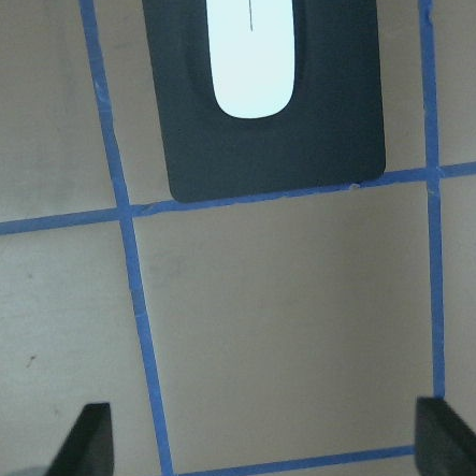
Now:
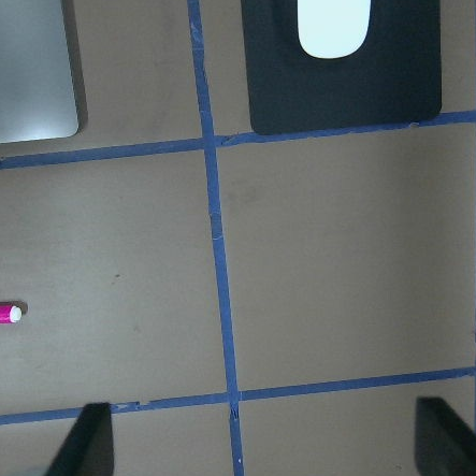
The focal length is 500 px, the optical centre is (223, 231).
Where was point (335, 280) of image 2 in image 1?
[274, 356]
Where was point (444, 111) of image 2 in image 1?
[389, 170]
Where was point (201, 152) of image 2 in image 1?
[116, 222]
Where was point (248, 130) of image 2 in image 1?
[168, 198]
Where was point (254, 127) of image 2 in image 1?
[174, 194]
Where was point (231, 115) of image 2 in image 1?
[147, 182]
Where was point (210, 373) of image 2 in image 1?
[141, 457]
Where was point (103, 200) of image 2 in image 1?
[11, 278]
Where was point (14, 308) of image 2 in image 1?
out of view
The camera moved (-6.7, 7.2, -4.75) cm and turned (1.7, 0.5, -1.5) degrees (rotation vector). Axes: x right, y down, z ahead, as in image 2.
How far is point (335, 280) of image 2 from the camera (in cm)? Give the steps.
In image 1: (274, 356)
Lens distortion: small
Without the rotation = (274, 356) rotated by (-1.7, -0.5, 1.5) degrees = (266, 373)
Disparity in y = 373 - 280 = 93 px
Pixels from centre = 373 - 231 = 142 px
Depth = (focal length × move down - pixels from centre × move ahead) / disparity = (500 × 7.2 - 142 × (-4.75)) / 93 = (3600 - (-674.5)) / 93 = 4274.5 / 93 = 46.0 cm
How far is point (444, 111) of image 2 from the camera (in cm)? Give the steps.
In image 1: (389, 170)
Lens distortion: small
Without the rotation = (389, 170) rotated by (-1.7, -0.5, 1.5) degrees = (385, 189)
Disparity in y = 189 - 111 = 78 px
Pixels from centre = 189 - 231 = -42 px
Depth = (focal length × move down - pixels from centre × move ahead) / disparity = (500 × 7.2 - (-42) × (-4.75)) / 78 = (3600 - 199.5) / 78 = 3400.5 / 78 = 43.6 cm
